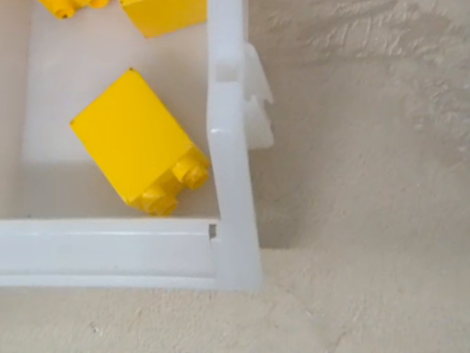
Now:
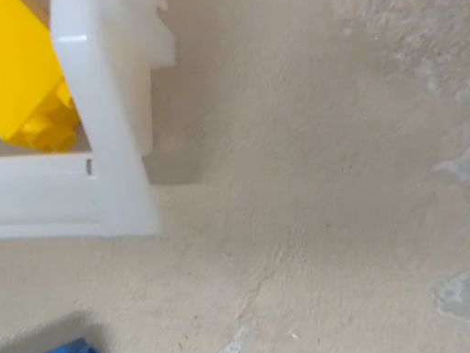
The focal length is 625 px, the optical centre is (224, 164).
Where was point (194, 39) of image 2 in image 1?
[286, 126]
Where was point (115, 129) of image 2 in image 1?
[244, 202]
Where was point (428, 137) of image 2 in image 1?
out of view
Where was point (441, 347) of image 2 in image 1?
out of view
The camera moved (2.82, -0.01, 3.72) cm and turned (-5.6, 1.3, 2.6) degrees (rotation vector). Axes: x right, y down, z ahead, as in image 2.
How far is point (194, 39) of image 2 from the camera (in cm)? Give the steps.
Same point in image 1: (286, 126)
Lens distortion: small, but non-square pixels can throw off triangulation
Depth ≈ 21.2 cm
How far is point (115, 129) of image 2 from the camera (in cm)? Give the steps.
Same point in image 1: (244, 202)
Lens distortion: small
Without the rotation = (244, 202) rotated by (5.6, -1.3, -2.6) degrees = (230, 140)
Disparity in x = 230 - 115 = 115 px
Pixels from centre = 230 - 224 = 6 px
Depth = (focal length * move right - pixels from centre * move ahead) / disparity = (625 * 2.82 - 6 * 3.72) / 115 = (1762.5 - 22.32) / 115 = 1740.18 / 115 = 15.1 cm
